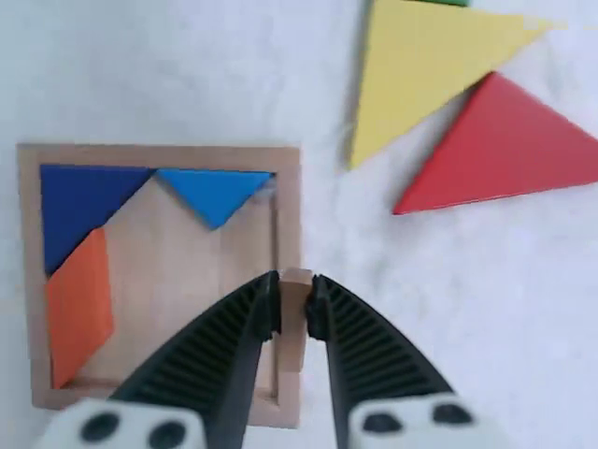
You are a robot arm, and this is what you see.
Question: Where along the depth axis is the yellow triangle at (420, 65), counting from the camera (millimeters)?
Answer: about 170 mm

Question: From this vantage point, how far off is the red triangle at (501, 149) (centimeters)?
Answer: about 17 cm

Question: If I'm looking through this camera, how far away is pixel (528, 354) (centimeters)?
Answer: about 19 cm

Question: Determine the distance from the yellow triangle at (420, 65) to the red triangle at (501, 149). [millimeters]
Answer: about 46 mm

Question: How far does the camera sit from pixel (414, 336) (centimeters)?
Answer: about 19 cm

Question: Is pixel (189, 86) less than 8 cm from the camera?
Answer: nope

